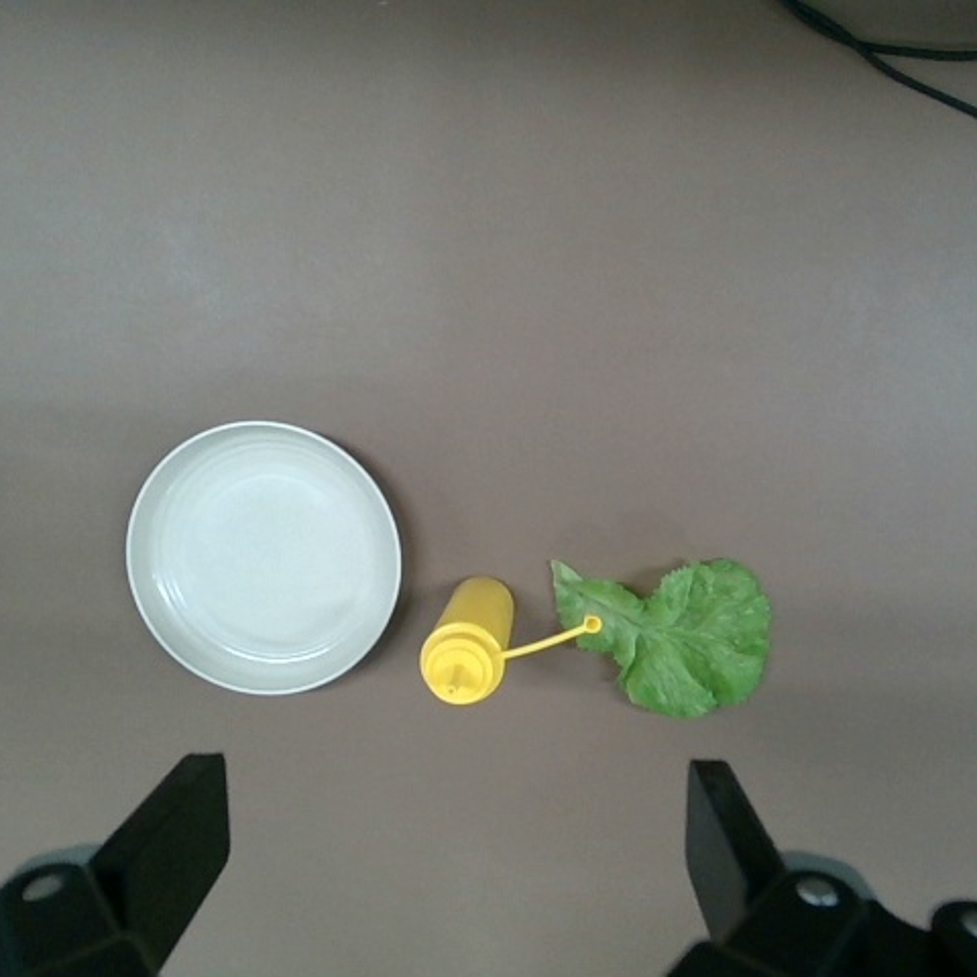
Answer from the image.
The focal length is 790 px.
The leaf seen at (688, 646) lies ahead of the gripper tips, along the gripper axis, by 39 cm.
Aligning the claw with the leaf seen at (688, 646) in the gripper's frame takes 14 cm right and 10 cm down.
